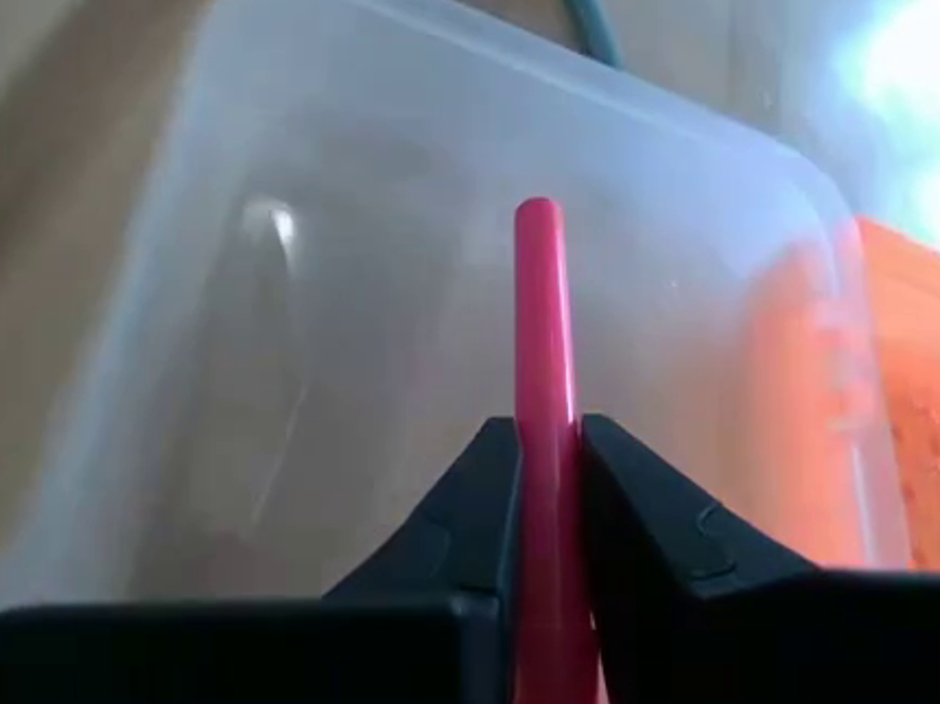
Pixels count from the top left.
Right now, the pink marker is 37 mm from the gripper tips.
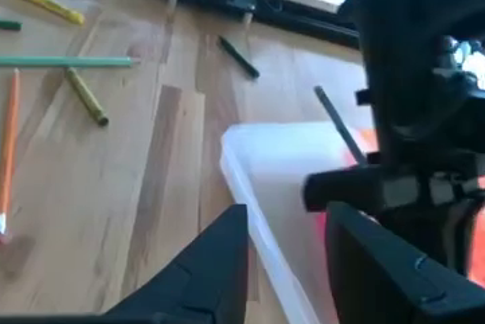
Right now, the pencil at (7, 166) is 253 mm from the gripper tips.
